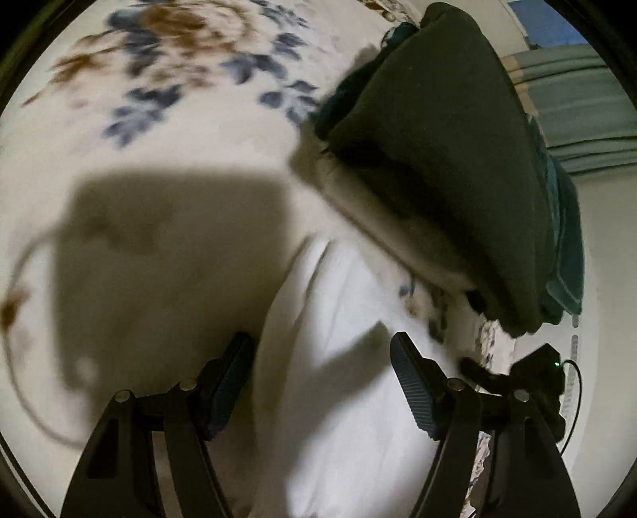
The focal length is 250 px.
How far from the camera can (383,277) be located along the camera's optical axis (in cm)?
17.5

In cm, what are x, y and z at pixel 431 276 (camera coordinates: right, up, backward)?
(10.2, -0.5, -20.7)

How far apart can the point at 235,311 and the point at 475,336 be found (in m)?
0.39

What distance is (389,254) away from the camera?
18.2 cm

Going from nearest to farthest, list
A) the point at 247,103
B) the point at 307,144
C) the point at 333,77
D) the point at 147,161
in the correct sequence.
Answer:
the point at 147,161, the point at 247,103, the point at 307,144, the point at 333,77

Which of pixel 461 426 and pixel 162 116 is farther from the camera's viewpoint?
pixel 162 116

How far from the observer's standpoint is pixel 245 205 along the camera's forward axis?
0.357 feet

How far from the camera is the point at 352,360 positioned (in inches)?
5.01

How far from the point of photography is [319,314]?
0.390ft

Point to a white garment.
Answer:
[339, 399]

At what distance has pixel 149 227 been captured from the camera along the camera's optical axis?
0.08 metres

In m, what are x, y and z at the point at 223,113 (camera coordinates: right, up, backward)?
(-0.050, 0.082, -0.100)

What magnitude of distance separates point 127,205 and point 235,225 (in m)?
0.05

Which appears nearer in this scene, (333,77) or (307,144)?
(307,144)

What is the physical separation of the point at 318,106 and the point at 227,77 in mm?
70

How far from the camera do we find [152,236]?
0.266 ft

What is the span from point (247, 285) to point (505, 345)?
2.493ft

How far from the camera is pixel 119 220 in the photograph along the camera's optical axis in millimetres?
71

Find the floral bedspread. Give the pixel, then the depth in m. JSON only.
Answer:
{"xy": [179, 132], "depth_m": 0.085}
